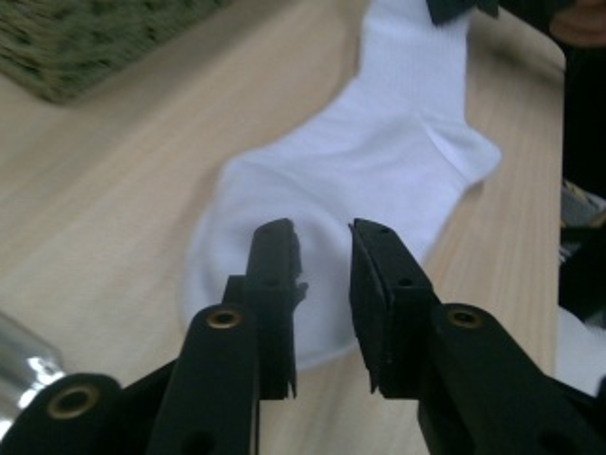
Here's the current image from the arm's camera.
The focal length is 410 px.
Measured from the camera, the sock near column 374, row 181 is 19.2 cm away.
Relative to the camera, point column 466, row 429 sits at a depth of 6.3 cm.
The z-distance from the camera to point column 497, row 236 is 21.2 cm.
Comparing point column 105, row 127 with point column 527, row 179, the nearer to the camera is point column 105, row 127.
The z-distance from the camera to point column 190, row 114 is 17.9 cm.
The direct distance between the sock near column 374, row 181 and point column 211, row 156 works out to 7.5 cm.
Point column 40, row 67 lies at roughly 14.2 cm from the camera.
